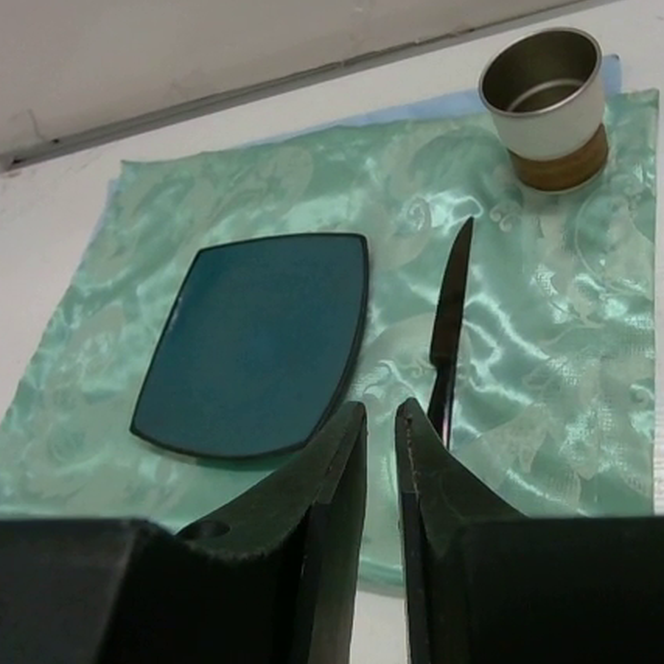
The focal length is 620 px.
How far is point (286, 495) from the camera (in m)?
0.088
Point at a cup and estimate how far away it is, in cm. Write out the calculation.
Pixel: (543, 84)
Edge pixels: (524, 37), (589, 179)
Span in pixels = sqrt((589 - 524)^2 + (179 - 37)^2) = 156 px
Actual span ≈ 10.2 cm
Depth = focal length * actual span / span in pixels = 620 * 10.2 / 156 = 40.5 cm
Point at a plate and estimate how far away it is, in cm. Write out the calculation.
Pixel: (255, 352)
Edge pixels: (218, 457), (297, 236)
Span in pixels = sqrt((297 - 218)^2 + (457 - 236)^2) = 235 px
Actual span ≈ 18.0 cm
Depth = focal length * actual span / span in pixels = 620 * 18.0 / 235 = 47.5 cm
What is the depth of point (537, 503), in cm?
32.7
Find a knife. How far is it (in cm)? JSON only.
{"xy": [456, 271], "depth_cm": 43.0}
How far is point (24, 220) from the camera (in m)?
0.732
